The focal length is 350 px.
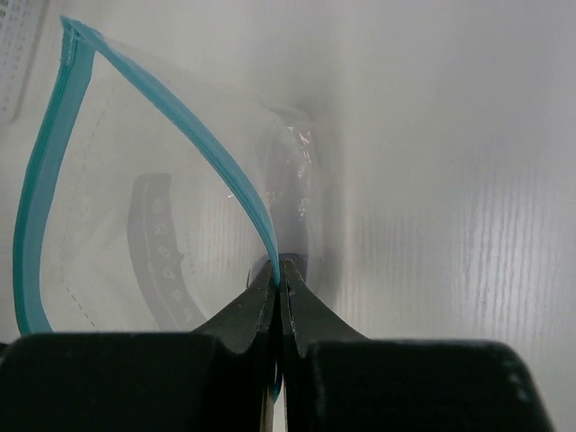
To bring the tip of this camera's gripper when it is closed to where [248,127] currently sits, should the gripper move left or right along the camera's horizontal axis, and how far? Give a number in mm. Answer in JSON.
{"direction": "left", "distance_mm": 28}

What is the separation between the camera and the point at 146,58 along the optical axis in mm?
321

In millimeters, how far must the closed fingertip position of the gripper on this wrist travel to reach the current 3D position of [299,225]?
132

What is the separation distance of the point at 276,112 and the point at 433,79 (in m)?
0.118

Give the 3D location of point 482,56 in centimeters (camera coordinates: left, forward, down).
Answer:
(-13.3, 23.8, -11.1)

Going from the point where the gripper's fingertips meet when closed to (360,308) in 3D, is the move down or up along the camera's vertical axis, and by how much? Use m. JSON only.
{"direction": "down", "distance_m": 0.048}

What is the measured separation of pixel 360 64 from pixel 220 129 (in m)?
0.123

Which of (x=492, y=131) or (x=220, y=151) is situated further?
(x=220, y=151)

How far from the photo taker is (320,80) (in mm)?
273

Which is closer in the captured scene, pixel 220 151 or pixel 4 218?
pixel 220 151

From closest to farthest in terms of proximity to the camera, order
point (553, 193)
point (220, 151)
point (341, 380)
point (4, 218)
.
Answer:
point (341, 380) → point (553, 193) → point (220, 151) → point (4, 218)

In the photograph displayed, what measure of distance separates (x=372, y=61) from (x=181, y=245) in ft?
0.719

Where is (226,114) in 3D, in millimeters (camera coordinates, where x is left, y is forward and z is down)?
(51, 294, -87)

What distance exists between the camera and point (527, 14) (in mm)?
230

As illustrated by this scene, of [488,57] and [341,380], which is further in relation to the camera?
[488,57]

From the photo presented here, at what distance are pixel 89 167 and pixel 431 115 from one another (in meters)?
0.315

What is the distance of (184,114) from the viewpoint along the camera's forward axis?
0.297 meters

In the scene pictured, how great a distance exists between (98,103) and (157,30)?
9.2 centimetres

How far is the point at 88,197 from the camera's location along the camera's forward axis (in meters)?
0.349

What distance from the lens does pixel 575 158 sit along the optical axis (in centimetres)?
22.4

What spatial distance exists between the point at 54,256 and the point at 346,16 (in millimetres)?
363

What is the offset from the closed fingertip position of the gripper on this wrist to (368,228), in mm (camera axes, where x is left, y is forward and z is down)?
(-64, 116, -13)

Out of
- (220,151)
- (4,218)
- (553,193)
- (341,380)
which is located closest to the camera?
(341,380)

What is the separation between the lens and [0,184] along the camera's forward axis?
0.385 m

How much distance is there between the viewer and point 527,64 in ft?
0.756

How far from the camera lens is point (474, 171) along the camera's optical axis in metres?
0.242

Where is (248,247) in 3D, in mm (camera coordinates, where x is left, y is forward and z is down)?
(32, 294, 24)
